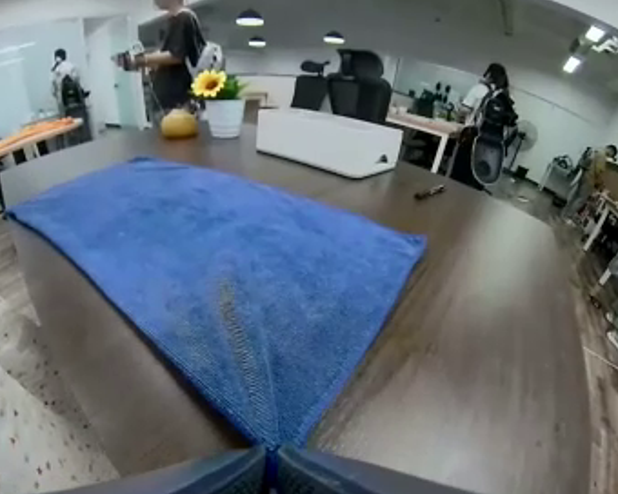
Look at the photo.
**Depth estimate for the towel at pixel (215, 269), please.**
20.3 centimeters

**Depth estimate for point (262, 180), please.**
43.9 centimeters

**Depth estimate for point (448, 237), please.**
35.6 centimeters

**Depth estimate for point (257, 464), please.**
8.2 centimeters

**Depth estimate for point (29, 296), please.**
16.3 centimeters

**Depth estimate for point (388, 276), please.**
23.5 centimeters

